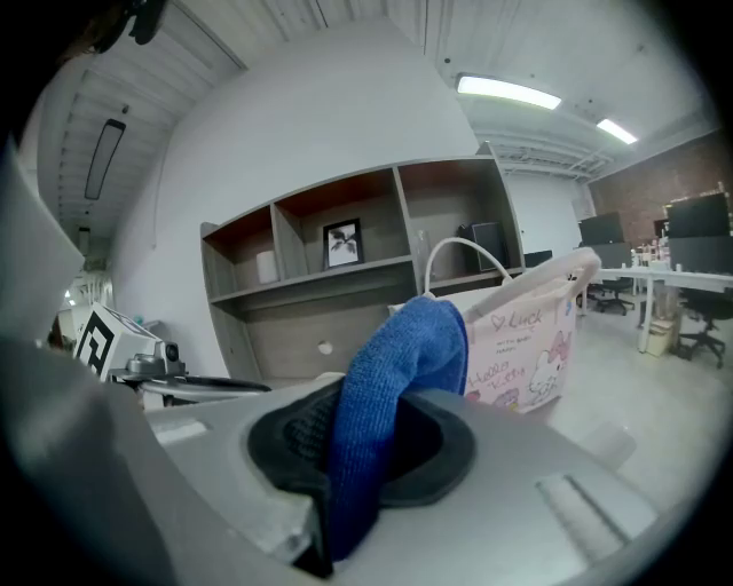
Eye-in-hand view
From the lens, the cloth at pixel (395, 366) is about 8 cm away.
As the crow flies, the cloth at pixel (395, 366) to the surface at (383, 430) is 3 cm.
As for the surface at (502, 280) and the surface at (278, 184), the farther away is the surface at (278, 184).
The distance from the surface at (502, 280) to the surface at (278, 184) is 78 cm.
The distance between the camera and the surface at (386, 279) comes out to 48 cm.
